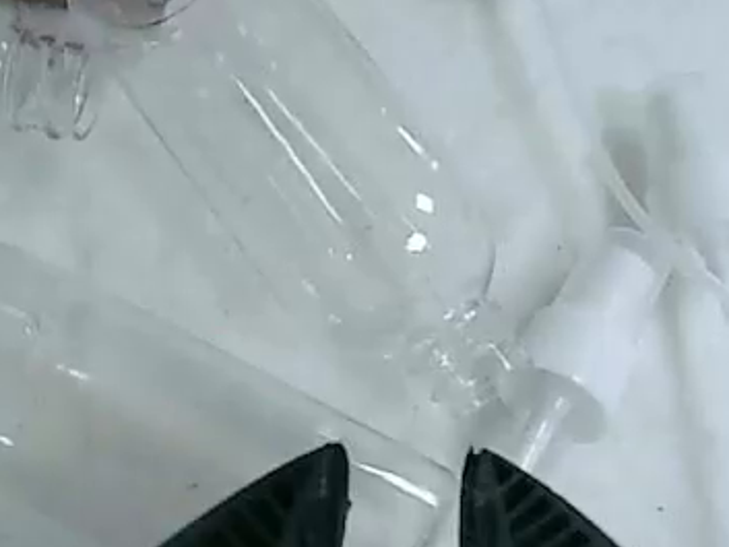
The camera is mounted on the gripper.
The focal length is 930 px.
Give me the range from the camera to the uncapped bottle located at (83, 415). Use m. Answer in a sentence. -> It's about 0.170 m away.
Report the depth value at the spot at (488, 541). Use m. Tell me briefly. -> Close to 0.123 m.
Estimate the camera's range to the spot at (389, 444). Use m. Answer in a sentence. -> That's 0.181 m.
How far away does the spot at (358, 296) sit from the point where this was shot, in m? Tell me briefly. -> Roughly 0.196 m.
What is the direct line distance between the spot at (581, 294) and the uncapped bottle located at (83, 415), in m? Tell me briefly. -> Around 0.102 m.
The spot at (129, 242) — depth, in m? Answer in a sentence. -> Its depth is about 0.196 m.
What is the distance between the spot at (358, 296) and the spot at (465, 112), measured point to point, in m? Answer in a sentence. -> That's roughly 0.057 m.
